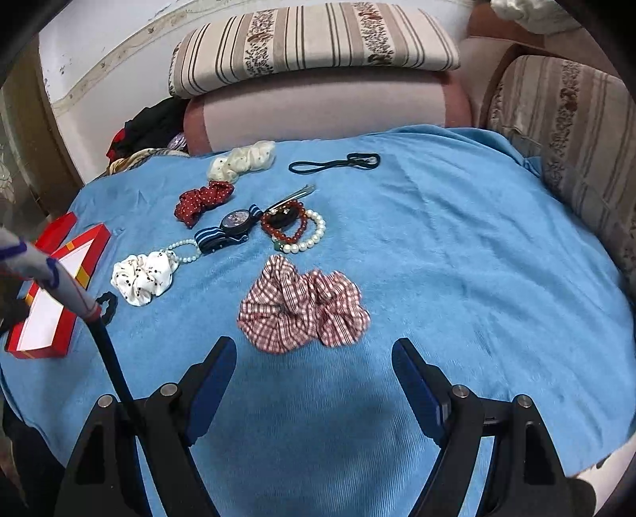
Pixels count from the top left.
If the gripper traveled in a straight line from the camera to each object, which trip would be longer, the pink bolster or the watch? the pink bolster
A time-of-flight sensor at the camera times light round trips. Which gives the longer round trip: the pink bolster or the watch? the pink bolster
